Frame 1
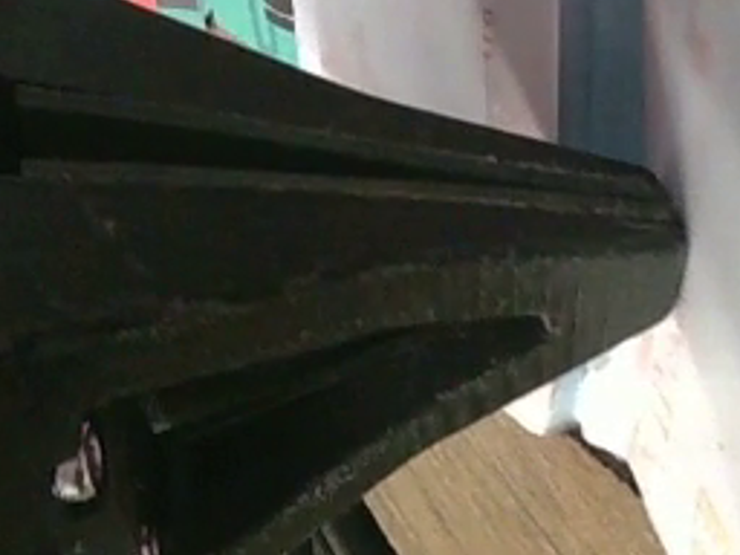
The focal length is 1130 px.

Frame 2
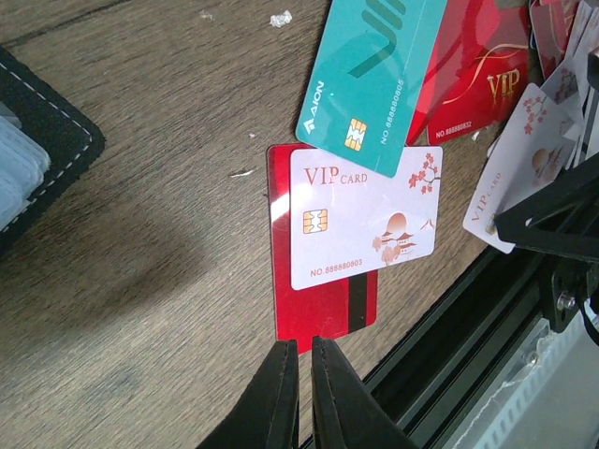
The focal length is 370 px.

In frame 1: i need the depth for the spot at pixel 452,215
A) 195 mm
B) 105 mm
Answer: B
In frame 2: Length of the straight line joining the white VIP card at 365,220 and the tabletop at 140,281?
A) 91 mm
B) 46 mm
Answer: A
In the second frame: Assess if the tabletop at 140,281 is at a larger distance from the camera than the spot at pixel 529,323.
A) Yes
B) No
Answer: B
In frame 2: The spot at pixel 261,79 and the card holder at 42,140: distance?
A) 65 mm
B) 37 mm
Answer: A
